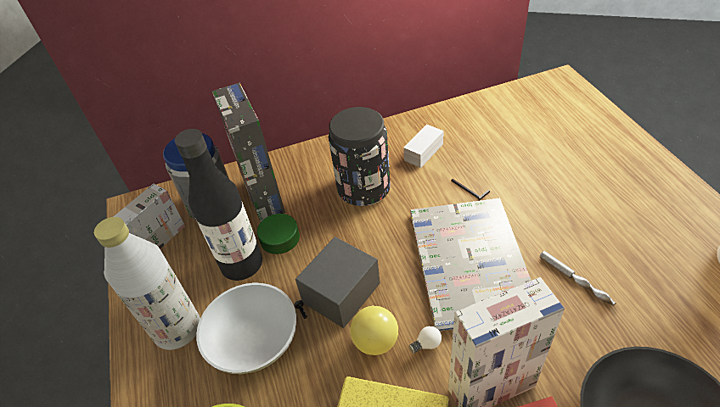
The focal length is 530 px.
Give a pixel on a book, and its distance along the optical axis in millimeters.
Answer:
[465, 255], 707 millimeters

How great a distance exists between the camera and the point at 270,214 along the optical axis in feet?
2.600

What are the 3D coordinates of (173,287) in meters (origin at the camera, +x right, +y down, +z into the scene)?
(-0.214, 0.097, 0.610)

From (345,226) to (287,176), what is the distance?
149 millimetres

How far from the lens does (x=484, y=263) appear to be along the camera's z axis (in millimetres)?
696

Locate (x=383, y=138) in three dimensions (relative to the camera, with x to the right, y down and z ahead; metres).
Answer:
(0.032, -0.089, 0.730)

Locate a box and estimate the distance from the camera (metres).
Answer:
[152,216], 0.741 metres

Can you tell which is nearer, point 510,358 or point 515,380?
point 510,358

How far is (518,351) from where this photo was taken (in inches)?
19.64

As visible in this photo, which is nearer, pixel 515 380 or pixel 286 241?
pixel 515 380

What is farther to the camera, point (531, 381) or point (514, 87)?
point (514, 87)

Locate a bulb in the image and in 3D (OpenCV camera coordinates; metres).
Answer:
(426,339), at (0.078, 0.159, 0.619)

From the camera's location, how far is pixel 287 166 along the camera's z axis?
2.870ft

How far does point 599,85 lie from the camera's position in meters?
2.329

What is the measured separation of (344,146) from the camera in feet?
2.347

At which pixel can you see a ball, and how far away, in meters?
[374,330], 0.599 meters

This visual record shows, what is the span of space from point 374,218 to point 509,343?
34.1 centimetres

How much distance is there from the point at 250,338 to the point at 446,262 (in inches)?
10.59

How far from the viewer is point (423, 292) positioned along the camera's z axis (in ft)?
2.259

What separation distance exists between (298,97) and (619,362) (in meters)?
0.730

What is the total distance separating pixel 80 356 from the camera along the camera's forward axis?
164.1cm
